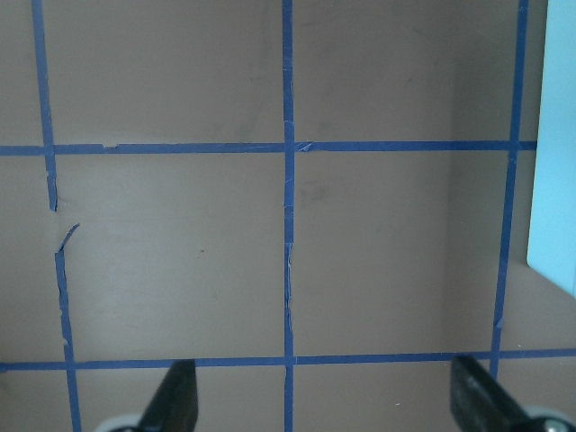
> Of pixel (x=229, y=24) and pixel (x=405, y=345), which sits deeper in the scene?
pixel (x=405, y=345)
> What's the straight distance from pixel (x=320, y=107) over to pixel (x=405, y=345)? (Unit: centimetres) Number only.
28.3
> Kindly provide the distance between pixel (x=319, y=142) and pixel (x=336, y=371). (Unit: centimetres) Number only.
26.1
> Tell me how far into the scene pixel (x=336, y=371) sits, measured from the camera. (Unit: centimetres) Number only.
48.3
